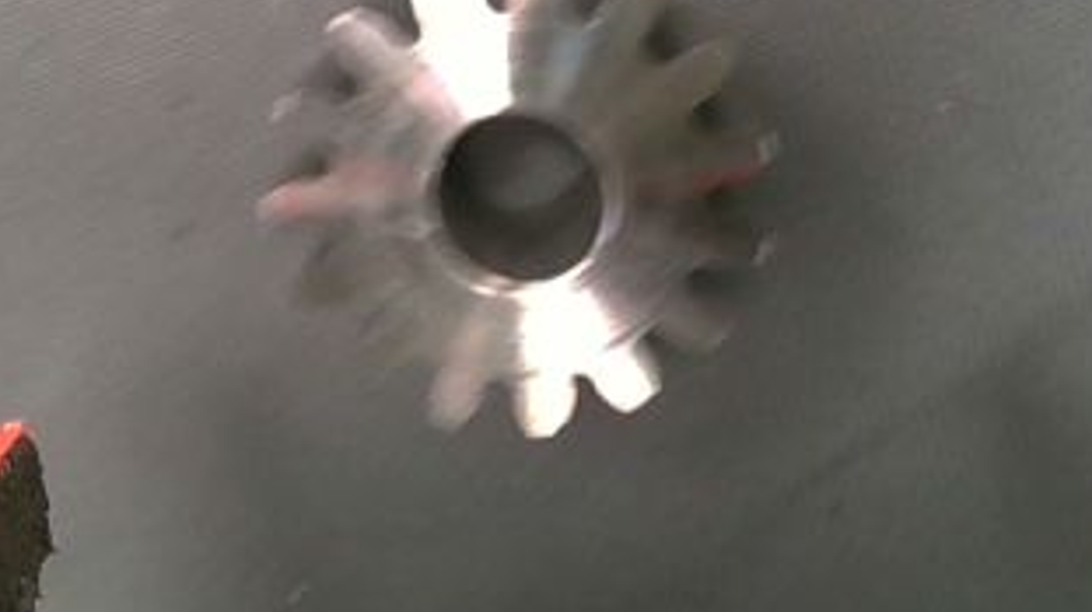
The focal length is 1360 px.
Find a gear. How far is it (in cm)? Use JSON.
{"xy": [512, 197], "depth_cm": 12.6}
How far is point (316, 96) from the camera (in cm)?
13.0
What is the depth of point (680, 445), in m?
0.140
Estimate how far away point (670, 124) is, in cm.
10.9
